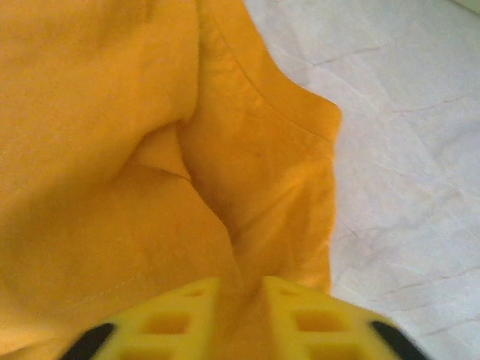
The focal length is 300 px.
Viewed through the wrist-mounted camera, the orange cloth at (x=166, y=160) is displaced vertically from the gripper's boresight by 1in up.
The orange cloth lies to the gripper's left.
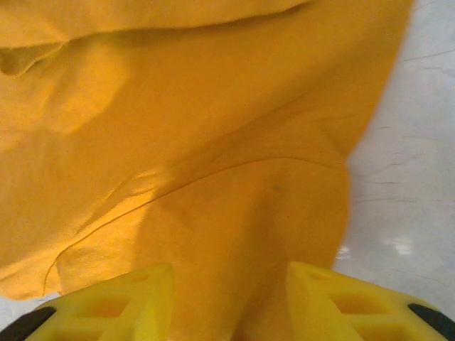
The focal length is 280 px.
Viewed through the wrist-mounted camera, the orange cloth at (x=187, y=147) is displaced vertically from the gripper's boresight by 1in up.
The orange cloth lies to the gripper's left.
